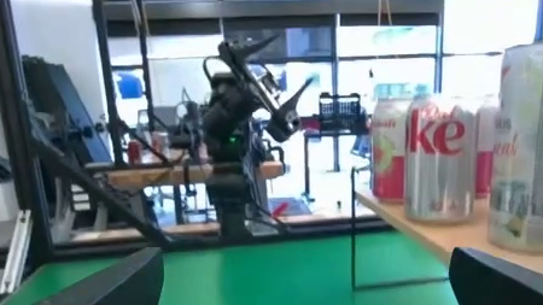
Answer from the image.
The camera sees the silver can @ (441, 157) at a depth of 39cm.
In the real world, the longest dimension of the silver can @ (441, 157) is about 13cm.
